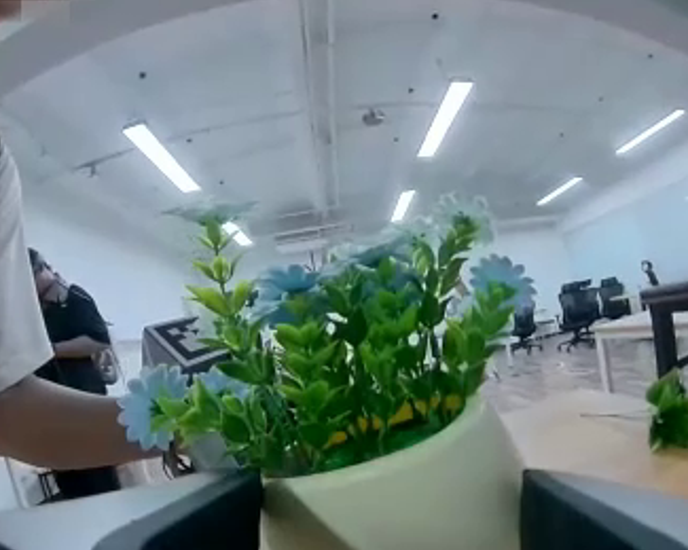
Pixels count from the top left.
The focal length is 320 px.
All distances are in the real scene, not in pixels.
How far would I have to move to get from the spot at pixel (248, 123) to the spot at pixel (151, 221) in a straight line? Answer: 2.44m
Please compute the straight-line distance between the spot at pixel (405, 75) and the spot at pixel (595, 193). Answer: 4.23m
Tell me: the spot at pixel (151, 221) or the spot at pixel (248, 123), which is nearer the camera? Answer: The spot at pixel (248, 123)
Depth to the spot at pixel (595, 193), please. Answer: 4.67m
